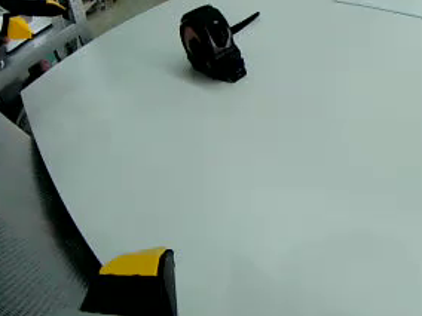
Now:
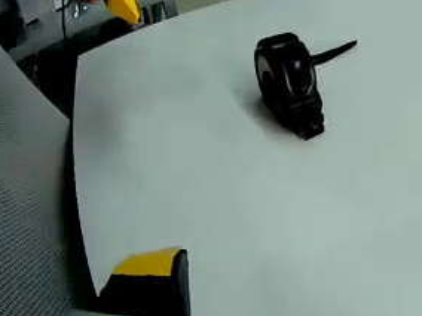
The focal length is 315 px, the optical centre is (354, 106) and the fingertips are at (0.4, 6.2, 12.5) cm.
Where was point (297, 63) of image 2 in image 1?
[216, 21]
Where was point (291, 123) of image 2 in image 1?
[220, 75]
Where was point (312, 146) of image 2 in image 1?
[239, 87]
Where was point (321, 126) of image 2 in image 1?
[244, 71]
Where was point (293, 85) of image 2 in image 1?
[215, 40]
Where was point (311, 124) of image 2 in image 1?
[236, 71]
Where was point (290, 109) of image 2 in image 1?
[216, 60]
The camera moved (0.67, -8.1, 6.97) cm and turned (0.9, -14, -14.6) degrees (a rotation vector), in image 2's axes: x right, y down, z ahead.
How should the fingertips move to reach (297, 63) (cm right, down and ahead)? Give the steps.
Same point in image 1: (216, 21)
Lens distortion: too large to triangulate
Depth ≈ 30.1 cm
Right of the camera ≈ -5.5 cm
Down from the camera ≈ -4.3 cm
Offset = (right, down, depth) - fingertips = (-5.5, -4.3, 30.1) - (0.4, 6.2, 12.5) = (-5.9, -10.5, 17.6) cm
Would closing now pinch that exact spot? no
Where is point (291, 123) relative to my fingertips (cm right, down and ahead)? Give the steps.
Same point in image 1: (220, 75)
Lens distortion: too large to triangulate
Depth ≈ 32.3 cm
Right of the camera = (x - centre x) * depth / focal length = (291 - 354) * 32.3 / 315 = -6.5 cm
Down from the camera = (y - centre y) * depth / focal length = (123 - 106) * 32.3 / 315 = 1.7 cm
Offset = (right, down, depth) - fingertips = (-6.5, 1.7, 32.3) - (0.4, 6.2, 12.5) = (-6.9, -4.5, 19.8) cm
Would closing now pinch that exact spot? no
